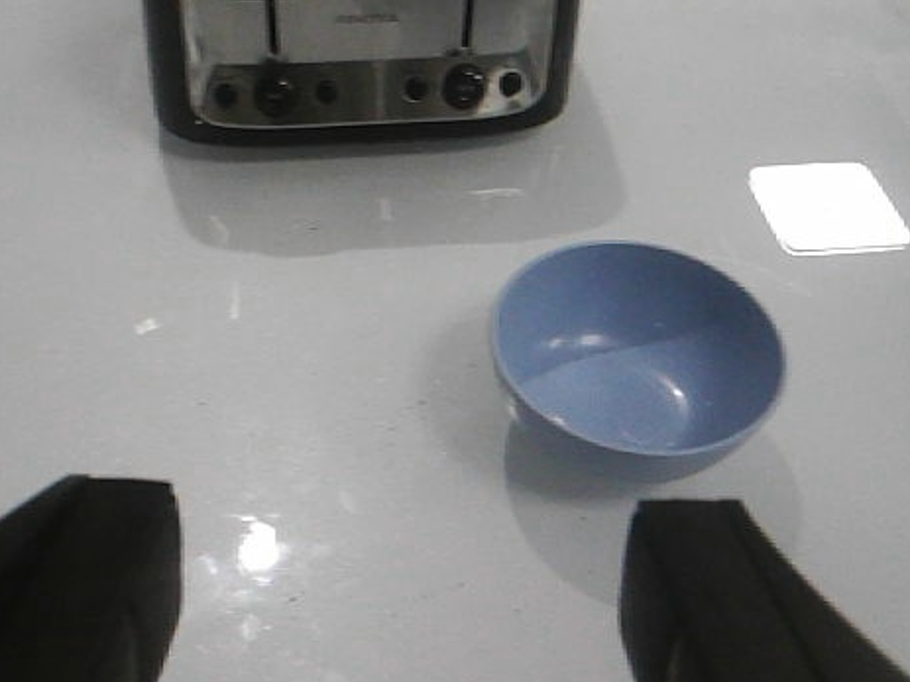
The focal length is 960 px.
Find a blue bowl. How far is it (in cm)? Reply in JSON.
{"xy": [635, 356], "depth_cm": 49.9}
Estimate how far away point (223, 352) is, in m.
0.506
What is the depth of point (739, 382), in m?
0.456
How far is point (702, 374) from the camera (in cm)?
48.0
